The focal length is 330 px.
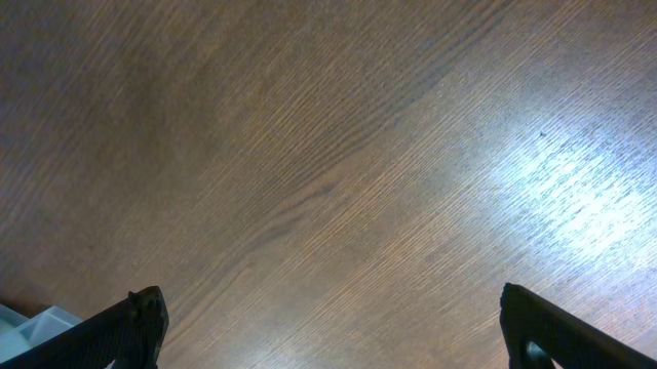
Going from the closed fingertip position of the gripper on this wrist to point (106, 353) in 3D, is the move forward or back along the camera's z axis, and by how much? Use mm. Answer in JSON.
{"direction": "back", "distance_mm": 20}

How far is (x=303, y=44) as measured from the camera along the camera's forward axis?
235 millimetres

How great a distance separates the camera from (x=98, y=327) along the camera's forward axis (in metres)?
0.073

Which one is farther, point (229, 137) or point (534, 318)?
point (229, 137)

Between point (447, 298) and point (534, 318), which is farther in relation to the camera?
point (447, 298)

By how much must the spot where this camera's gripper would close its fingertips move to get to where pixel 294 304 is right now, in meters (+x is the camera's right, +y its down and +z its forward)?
(-0.028, 0.073, 0.199)

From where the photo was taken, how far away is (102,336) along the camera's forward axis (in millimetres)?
73

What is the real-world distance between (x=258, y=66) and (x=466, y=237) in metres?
0.208

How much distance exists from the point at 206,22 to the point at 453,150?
20.1 cm

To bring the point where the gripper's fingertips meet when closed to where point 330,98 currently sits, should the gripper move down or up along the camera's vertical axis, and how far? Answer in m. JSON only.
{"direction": "up", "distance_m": 0.097}

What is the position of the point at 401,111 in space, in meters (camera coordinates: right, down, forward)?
(0.056, -0.053, 0.243)

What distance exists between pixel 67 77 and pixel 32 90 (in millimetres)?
32

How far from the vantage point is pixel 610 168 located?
244 millimetres

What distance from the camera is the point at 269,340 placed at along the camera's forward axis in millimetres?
307

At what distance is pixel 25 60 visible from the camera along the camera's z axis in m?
0.251

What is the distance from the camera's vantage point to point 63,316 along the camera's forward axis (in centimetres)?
30.9

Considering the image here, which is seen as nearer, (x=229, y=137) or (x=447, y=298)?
(x=229, y=137)

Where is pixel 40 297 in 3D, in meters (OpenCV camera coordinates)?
(-0.268, 0.108, 0.310)

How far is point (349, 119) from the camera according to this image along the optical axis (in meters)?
0.247

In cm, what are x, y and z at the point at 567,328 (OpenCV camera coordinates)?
(5.0, 3.0, 6.8)

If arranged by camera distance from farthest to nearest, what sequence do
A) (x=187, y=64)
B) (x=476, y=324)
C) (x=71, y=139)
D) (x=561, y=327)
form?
1. (x=476, y=324)
2. (x=71, y=139)
3. (x=187, y=64)
4. (x=561, y=327)

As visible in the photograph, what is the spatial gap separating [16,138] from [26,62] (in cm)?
6.3

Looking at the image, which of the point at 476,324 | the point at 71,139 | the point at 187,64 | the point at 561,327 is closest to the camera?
the point at 561,327

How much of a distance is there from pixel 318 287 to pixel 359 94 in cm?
16.4

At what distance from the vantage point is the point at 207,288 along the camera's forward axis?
0.295m

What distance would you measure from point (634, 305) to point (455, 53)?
0.257 metres

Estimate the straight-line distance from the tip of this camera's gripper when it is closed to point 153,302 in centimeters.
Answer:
4.8
